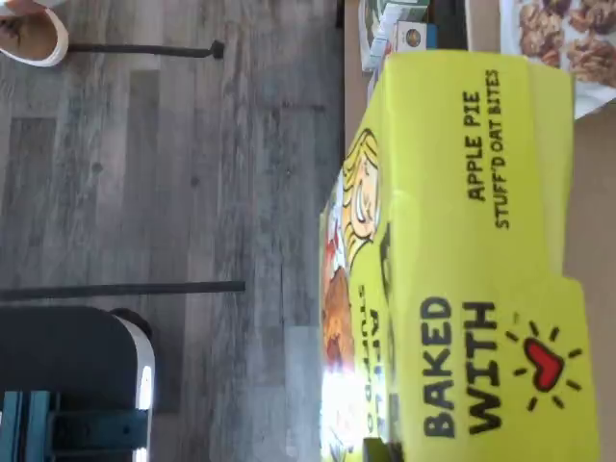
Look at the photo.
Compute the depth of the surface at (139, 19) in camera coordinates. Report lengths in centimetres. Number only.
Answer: 114.9
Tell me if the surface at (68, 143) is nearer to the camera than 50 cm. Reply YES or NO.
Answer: NO.
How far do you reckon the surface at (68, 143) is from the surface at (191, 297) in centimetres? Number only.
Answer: 37.2
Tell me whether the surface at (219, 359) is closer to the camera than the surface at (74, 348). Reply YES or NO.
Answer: NO.
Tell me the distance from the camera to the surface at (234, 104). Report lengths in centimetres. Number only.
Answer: 110.9
